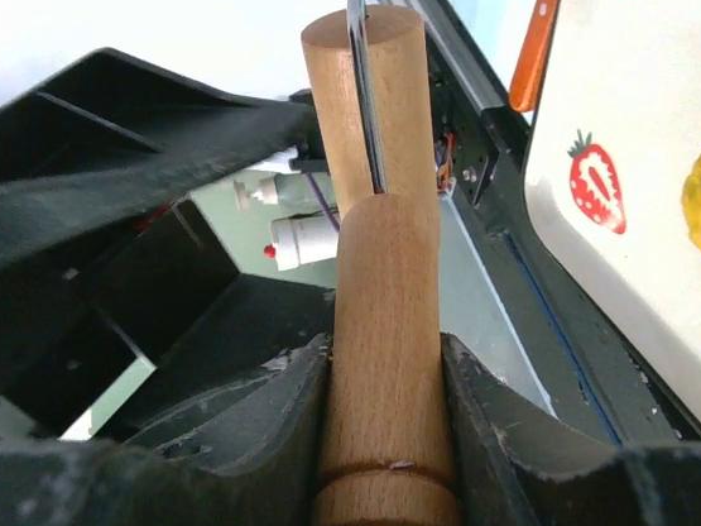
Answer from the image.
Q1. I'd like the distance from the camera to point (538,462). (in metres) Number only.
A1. 0.061

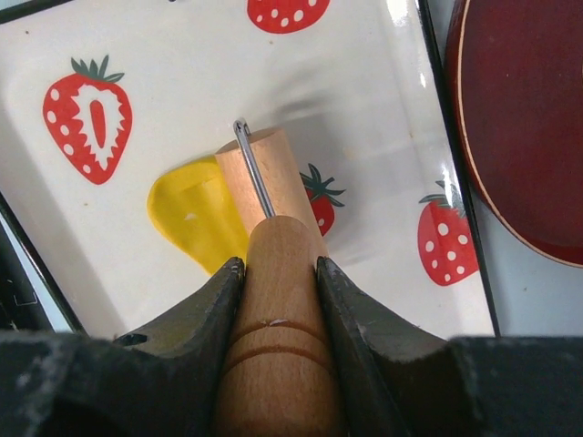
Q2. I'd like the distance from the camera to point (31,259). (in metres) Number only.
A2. 0.214

